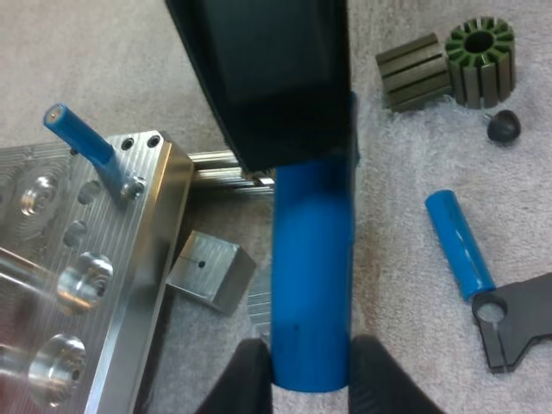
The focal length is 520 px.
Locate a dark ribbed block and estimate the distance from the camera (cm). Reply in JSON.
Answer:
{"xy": [416, 71], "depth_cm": 33.5}

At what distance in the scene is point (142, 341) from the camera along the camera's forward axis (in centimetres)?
32.3

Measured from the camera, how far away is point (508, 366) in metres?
0.258

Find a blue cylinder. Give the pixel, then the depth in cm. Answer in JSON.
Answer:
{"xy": [310, 276], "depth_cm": 9.3}

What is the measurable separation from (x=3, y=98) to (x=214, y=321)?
38.6 centimetres

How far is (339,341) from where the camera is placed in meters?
0.095

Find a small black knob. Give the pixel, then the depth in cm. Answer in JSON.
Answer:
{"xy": [504, 127], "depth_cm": 31.6}

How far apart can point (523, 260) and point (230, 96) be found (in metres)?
0.241

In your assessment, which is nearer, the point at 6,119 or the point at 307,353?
the point at 307,353

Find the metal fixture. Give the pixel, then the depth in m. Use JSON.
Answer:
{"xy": [78, 259], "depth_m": 0.335}

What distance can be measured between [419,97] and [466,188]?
0.227 feet

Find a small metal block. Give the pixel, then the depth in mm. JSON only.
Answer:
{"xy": [207, 272], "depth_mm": 329}

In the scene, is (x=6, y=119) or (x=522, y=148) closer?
(x=522, y=148)

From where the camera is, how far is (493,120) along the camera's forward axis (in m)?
0.320

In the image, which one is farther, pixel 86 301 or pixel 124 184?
pixel 124 184

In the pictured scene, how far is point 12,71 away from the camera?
1.904 ft

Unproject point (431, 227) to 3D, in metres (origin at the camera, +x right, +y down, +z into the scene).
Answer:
(0.087, 0.007, 0.319)

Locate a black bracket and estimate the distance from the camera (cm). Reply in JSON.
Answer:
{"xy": [517, 320], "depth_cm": 26.6}

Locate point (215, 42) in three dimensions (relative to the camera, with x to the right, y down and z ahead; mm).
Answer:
(-13, -31, 95)

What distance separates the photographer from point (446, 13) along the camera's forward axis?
1.273 ft

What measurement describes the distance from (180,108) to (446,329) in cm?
28.6

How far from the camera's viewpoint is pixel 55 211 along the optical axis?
1.189 feet

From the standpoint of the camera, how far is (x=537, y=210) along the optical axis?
0.301 m
